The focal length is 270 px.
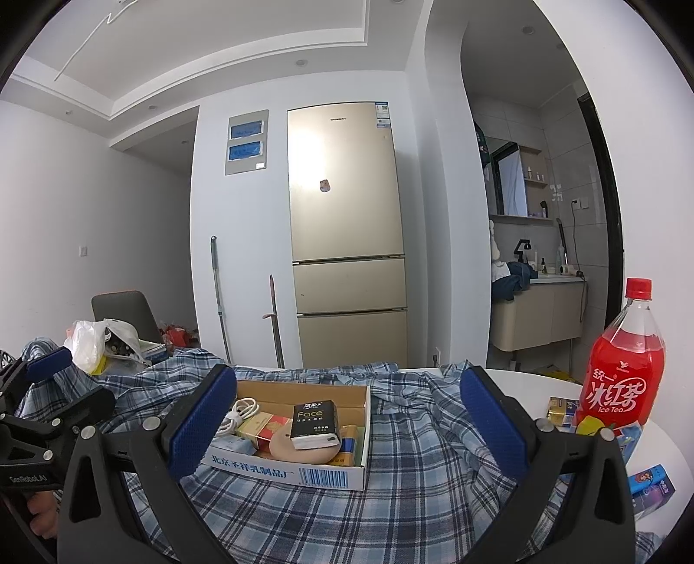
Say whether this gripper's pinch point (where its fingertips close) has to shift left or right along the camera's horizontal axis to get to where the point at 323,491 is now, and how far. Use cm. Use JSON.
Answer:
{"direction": "left", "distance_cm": 2.5}

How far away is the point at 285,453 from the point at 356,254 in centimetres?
103.3

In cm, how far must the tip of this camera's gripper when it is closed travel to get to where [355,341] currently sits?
114.2

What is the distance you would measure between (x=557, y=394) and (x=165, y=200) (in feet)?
13.01

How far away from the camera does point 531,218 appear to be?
5.184 ft

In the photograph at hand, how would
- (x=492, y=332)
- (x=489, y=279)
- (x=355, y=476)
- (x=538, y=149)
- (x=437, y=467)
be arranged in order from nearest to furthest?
(x=355, y=476), (x=437, y=467), (x=489, y=279), (x=492, y=332), (x=538, y=149)

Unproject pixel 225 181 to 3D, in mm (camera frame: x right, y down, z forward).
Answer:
(-871, -776, 1673)

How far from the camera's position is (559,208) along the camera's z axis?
156.6 centimetres

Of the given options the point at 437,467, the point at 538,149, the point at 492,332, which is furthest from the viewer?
the point at 538,149

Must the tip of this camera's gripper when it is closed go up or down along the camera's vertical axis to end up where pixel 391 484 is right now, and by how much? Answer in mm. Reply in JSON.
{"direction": "down", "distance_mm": 170}

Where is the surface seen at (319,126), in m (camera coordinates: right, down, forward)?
(-0.129, -0.802, 1.137)

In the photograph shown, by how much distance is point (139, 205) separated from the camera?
234.2 centimetres

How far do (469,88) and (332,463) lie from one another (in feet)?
7.77

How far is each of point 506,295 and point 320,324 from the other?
0.99 m

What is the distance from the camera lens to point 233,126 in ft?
5.31

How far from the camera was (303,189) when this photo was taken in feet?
3.87

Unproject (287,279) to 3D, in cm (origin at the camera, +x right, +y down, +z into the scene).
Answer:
(-38.4, -6.9, 173.2)

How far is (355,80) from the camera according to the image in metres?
1.56

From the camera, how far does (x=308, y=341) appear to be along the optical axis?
4.144 feet

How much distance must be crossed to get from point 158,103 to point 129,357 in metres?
2.35

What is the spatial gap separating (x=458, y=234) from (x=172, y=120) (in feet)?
8.57

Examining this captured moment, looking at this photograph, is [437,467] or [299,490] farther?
[437,467]

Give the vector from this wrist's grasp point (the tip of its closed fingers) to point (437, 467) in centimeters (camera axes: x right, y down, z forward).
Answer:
(10.2, 16.4, 10.9)

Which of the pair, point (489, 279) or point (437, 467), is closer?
point (437, 467)

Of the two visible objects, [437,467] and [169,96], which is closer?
[437,467]

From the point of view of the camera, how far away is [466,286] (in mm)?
1280

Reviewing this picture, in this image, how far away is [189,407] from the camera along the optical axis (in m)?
0.07
